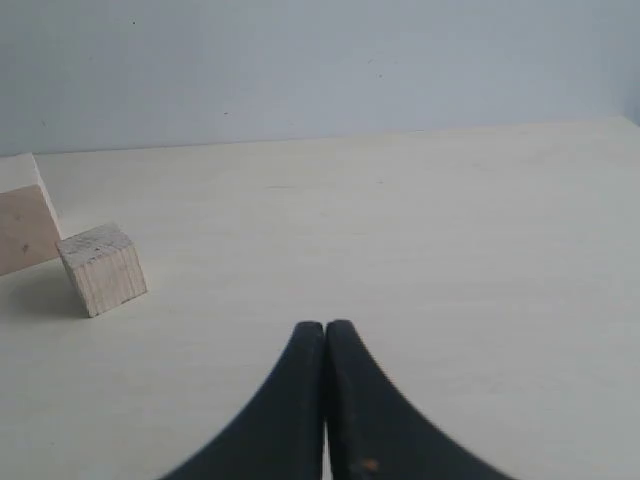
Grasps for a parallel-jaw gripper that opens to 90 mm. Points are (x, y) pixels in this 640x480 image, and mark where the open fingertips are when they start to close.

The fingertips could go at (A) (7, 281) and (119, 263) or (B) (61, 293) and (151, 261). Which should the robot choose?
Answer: B

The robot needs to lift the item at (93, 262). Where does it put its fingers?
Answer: [[59, 289], [144, 254]]

